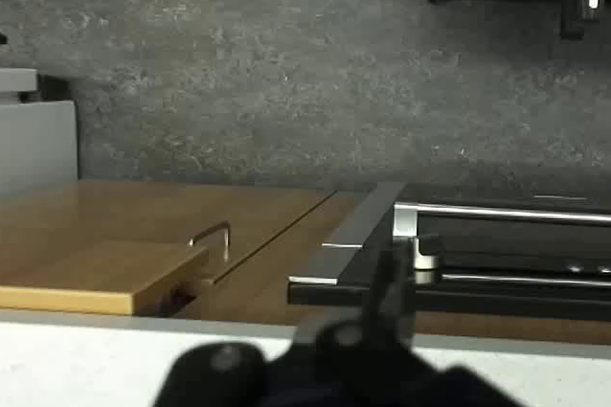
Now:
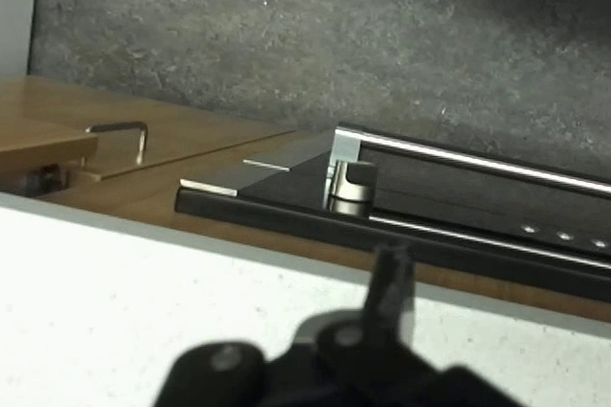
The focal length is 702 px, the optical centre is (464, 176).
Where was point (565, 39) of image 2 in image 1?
[563, 70]
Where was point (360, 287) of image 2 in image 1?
[468, 351]
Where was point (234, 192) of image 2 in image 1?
[334, 280]
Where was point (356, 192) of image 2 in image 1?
[428, 261]
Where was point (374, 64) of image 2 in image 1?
[393, 119]
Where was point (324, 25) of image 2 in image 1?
[342, 90]
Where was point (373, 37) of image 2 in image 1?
[389, 95]
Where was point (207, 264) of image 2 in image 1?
hidden
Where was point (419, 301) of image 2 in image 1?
[515, 355]
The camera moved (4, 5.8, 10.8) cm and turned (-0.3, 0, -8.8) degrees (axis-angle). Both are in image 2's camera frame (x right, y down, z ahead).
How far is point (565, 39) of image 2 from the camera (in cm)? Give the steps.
Same point in image 1: (563, 70)
Lens distortion: small
Without the rotation = (563, 70) rotated by (0.3, 0, 8.8) degrees = (578, 83)
Disparity in y = 83 - 39 = 44 px
Pixels from centre = 83 - 176 = -93 px
Depth = (focal length × move down - pixels from centre × move ahead) / disparity = (702 × 5.8 - (-93) × 10.8) / 44 = (4071.6 - (-1004.4)) / 44 = 5076 / 44 = 115.4 cm
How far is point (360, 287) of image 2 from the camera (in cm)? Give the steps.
Same point in image 1: (468, 351)
Lens distortion: small
Without the rotation = (468, 351) rotated by (0.3, 0, 8.8) degrees = (441, 346)
Disparity in x = 441 - 360 = 81 px
Pixels from centre = 441 - 464 = -23 px
Depth = (focal length × move right - pixels from centre × move ahead) / disparity = (702 × 4 - (-23) × 10.8) / 81 = (2808 - (-248.4)) / 81 = 3056.4 / 81 = 37.7 cm
